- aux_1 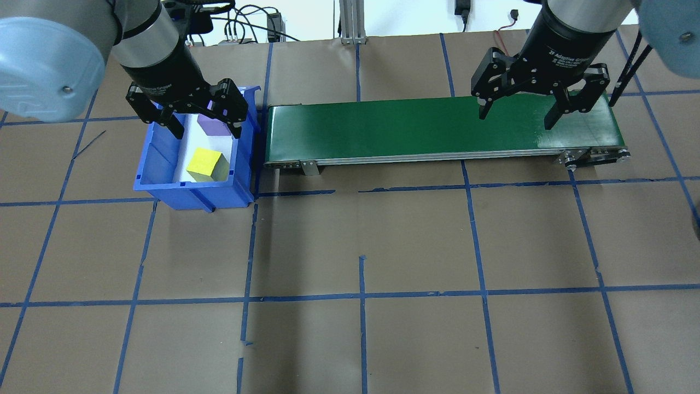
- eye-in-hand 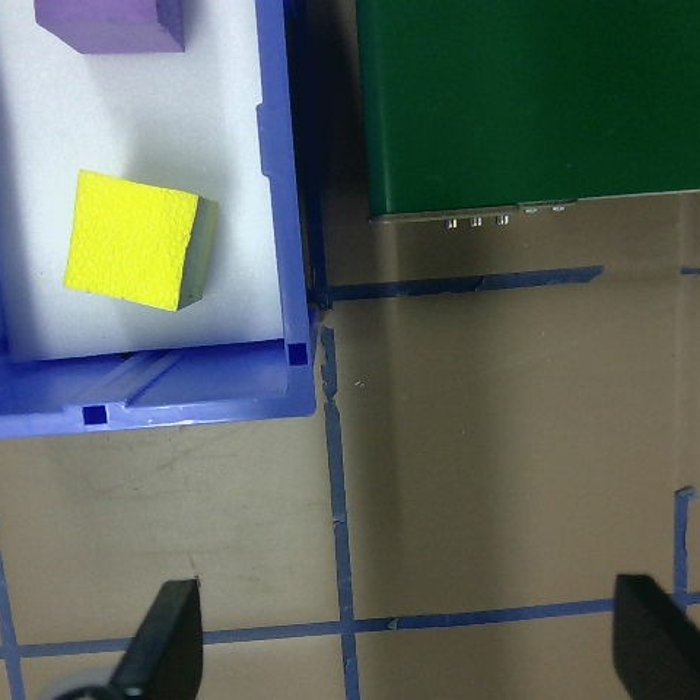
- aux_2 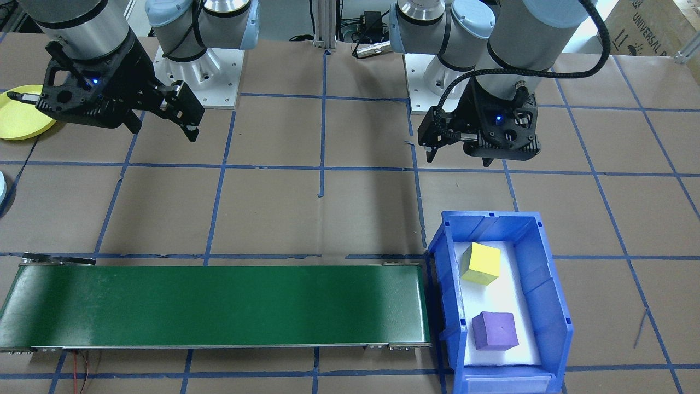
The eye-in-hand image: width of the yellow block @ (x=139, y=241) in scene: 5.9 cm
